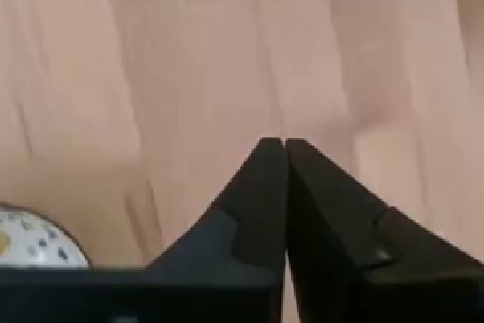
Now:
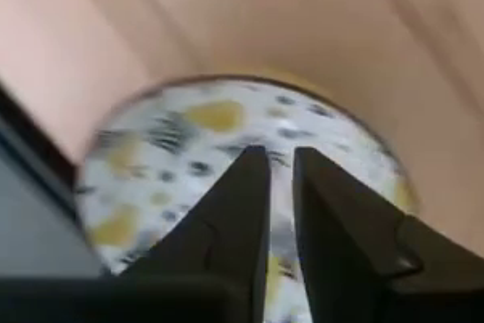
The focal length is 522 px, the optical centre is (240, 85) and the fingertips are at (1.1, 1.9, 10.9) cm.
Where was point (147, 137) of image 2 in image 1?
out of view
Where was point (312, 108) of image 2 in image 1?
[58, 252]
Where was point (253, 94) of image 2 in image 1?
[21, 231]
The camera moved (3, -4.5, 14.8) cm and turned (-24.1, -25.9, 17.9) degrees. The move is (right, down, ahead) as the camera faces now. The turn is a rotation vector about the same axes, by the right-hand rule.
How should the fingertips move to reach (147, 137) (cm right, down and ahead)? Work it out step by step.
Match in image 1: out of view, so can't triangulate
Depth ≈ 18.1 cm
Right of the camera = (x - centre x) * depth / focal length = (147 - 240) * 18.1 / 522 = -3.2 cm
Down from the camera = (y - centre y) * depth / focal length = (137 - 85) * 18.1 / 522 = 1.8 cm
Offset = (right, down, depth) - fingertips = (-3.2, 1.8, 18.1) - (1.1, 1.9, 10.9) = (-4.3, -0.1, 7.2) cm
Between the fingers? no
